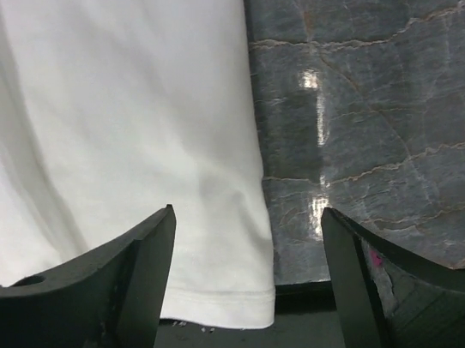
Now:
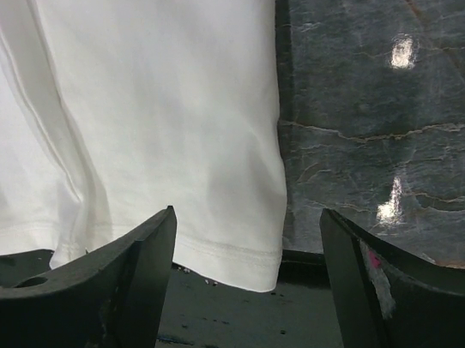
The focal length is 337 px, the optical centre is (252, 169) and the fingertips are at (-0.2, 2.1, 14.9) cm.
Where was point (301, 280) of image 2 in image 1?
[290, 310]
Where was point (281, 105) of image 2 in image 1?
[263, 162]
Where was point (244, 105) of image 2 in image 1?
[231, 168]
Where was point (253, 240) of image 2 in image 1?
[251, 283]
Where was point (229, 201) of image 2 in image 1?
[224, 252]
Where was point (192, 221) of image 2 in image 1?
[190, 276]
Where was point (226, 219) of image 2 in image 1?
[224, 269]
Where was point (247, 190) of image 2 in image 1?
[240, 240]
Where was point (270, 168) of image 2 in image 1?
[257, 217]
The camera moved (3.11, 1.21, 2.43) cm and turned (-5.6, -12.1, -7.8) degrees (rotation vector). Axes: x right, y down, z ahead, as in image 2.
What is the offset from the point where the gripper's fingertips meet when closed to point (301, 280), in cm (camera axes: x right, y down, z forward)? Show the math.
Same point in image 1: (290, 310)
Lens distortion: small
With the camera's turn undone = (290, 310) rotated by (5.6, 12.1, 7.8) degrees = (344, 286)
Shift in x = 344 - 301 = 43 px
Pixels from centre = 344 - 252 = 92 px
Depth = (focal length * move right - pixels from centre * move ahead) / shift = (337 * 3.11 - 92 * 2.43) / 43 = (1048.07 - 223.56) / 43 = 824.51 / 43 = 19.2 cm
Right of the camera = (x - centre x) * depth / focal length = (301 - 252) * 19.2 / 337 = 2.8 cm
Down from the camera = (y - centre y) * depth / focal length = (280 - 169) * 19.2 / 337 = 6.3 cm
Offset = (right, down, depth) - fingertips = (2.8, 6.3, 19.2) - (-0.2, 2.1, 14.9) = (3.0, 4.2, 4.3) cm
Between the fingers? no
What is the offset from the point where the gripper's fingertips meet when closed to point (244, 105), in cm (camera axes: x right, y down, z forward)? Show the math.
Same point in image 1: (231, 168)
Lens distortion: small
With the camera's turn undone = (231, 168) rotated by (5.6, 12.1, 7.8) degrees = (305, 137)
Shift in x = 305 - 244 = 61 px
Pixels from centre = 305 - 252 = 53 px
Depth = (focal length * move right - pixels from centre * move ahead) / shift = (337 * 3.11 - 53 * 2.43) / 61 = (1048.07 - 128.79) / 61 = 919.28 / 61 = 15.1 cm
Right of the camera = (x - centre x) * depth / focal length = (244 - 252) * 15.1 / 337 = -0.4 cm
Down from the camera = (y - centre y) * depth / focal length = (105 - 169) * 15.1 / 337 = -2.9 cm
Offset = (right, down, depth) - fingertips = (-0.4, -2.9, 15.1) - (-0.2, 2.1, 14.9) = (-0.2, -5.0, 0.2) cm
Between the fingers? no
